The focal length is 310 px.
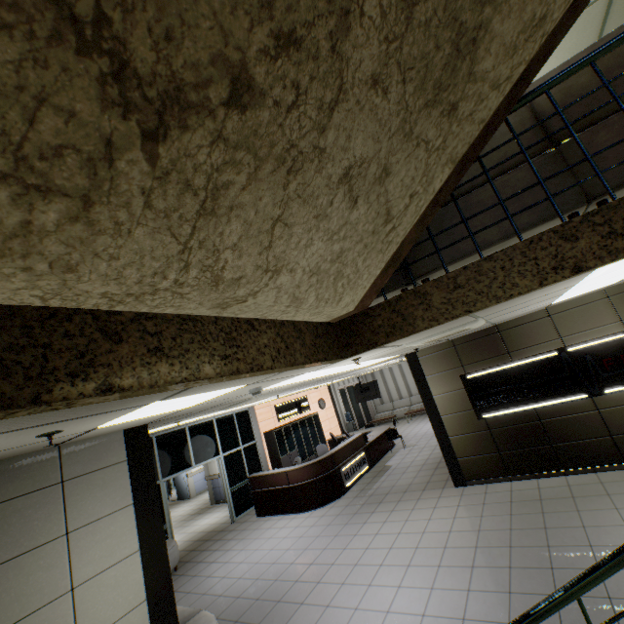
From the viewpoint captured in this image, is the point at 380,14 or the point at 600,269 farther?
the point at 600,269

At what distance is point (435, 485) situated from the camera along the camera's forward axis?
7.91 metres

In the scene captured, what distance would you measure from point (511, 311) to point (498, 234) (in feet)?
8.82

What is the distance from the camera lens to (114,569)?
3293mm

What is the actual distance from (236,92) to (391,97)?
0.70m

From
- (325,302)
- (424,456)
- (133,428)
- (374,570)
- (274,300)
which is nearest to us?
(274,300)

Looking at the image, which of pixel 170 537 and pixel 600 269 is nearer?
pixel 600 269

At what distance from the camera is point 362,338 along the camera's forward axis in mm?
2396

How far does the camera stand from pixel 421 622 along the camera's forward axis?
3883mm

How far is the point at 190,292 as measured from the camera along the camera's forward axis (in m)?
1.18

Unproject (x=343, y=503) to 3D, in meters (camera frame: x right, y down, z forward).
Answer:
(0.87, 5.28, 8.59)

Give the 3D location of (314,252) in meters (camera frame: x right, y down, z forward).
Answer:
(0.01, -0.29, 1.53)

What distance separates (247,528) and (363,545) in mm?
4369

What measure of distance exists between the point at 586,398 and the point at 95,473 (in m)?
8.36

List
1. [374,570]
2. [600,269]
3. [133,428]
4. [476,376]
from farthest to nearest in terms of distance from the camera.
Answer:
1. [476,376]
2. [374,570]
3. [133,428]
4. [600,269]

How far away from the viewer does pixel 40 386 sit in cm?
88

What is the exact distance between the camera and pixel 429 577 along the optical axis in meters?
4.63

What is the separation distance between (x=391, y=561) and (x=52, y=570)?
4.85 m

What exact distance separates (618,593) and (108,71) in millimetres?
5960

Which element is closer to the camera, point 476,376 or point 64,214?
point 64,214

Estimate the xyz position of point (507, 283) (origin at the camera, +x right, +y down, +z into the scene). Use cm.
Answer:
(119, -18, 190)

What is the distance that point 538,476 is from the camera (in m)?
6.60

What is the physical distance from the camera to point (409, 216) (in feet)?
6.52
